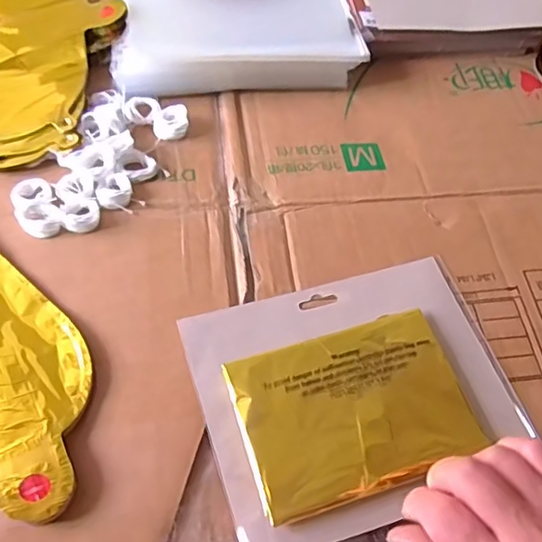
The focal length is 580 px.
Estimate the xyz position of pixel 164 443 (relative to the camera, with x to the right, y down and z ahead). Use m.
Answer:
(-0.065, 0.105, 0.347)

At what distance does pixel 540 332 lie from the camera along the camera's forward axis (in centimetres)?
40.3

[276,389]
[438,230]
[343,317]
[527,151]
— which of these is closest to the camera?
[276,389]

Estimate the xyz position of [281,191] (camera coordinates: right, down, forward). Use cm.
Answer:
(0.9, -6.2, 46.3)

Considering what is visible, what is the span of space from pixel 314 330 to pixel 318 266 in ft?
0.18

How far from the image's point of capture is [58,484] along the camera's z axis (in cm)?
31.8

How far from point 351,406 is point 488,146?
287 millimetres

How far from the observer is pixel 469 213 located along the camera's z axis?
45.9 centimetres

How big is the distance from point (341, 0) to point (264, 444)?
445mm

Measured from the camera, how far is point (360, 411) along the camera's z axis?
34.9 centimetres

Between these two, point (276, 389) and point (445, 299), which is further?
point (445, 299)

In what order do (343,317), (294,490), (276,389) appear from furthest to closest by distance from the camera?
1. (343,317)
2. (276,389)
3. (294,490)

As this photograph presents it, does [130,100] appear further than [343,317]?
Yes

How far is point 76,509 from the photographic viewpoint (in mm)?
323

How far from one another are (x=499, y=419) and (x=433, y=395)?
0.05 m

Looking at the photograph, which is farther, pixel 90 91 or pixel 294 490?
pixel 90 91

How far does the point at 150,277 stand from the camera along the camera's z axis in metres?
0.41

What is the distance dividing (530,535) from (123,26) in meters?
0.52

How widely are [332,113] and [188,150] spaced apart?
13.5 centimetres

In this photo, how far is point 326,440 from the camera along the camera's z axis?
0.34 m

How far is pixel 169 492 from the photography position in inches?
13.08

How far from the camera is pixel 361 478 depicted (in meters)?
0.33

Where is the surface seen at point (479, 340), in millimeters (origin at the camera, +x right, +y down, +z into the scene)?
(145, 49, 395)
